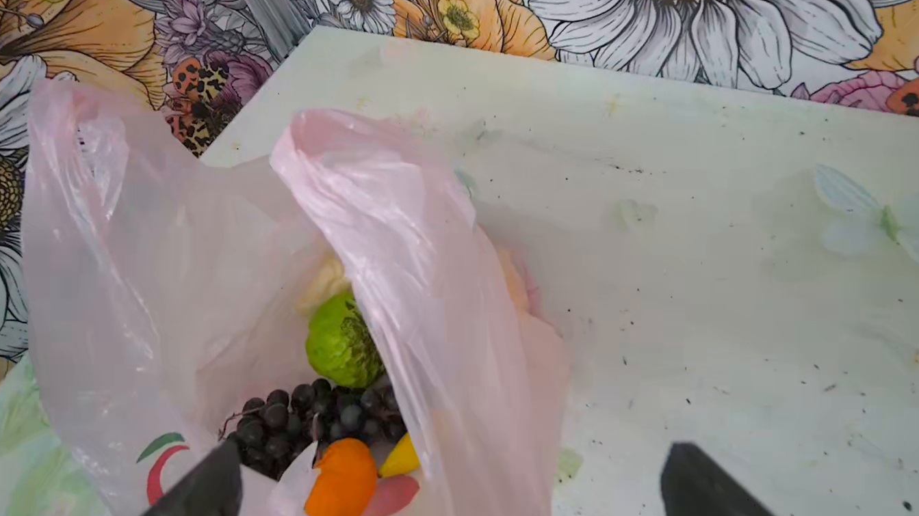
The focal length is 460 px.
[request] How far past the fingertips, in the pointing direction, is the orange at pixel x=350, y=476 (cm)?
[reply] 14.9
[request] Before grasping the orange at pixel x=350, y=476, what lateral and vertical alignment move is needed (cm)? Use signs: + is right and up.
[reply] -7.0, -21.6
